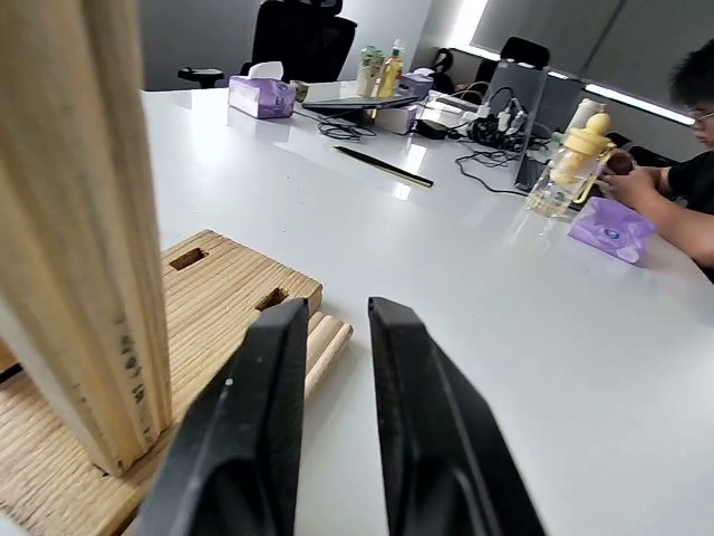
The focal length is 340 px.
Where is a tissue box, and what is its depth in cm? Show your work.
Position in the image: (261, 97)
Edge pixels: (229, 95), (294, 101)
Apparent size = sqrt((294 - 229)**2 + (101 - 95)**2) = 65 px
Real size ~ 14.3 cm
Depth = focal length * real size / apparent size = 340 * 14.3 / 65 = 74.8 cm
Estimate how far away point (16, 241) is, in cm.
7.4
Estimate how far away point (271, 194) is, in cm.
47.9
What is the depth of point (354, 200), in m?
0.531
